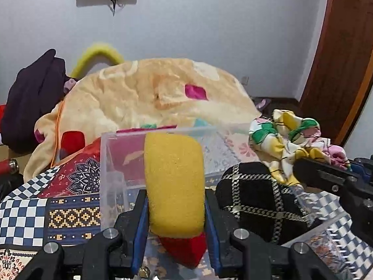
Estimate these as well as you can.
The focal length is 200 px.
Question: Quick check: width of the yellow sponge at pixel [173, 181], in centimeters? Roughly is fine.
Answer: Roughly 3 centimeters.

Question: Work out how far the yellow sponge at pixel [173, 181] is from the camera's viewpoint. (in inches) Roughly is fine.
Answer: 4 inches.

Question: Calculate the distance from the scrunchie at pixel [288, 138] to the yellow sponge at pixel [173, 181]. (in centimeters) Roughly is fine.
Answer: About 10 centimeters, straight-line.

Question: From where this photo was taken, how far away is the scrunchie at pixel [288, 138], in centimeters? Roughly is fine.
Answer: It's about 14 centimeters away.

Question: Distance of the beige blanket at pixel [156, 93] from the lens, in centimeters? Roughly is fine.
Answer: Maybe 68 centimeters.

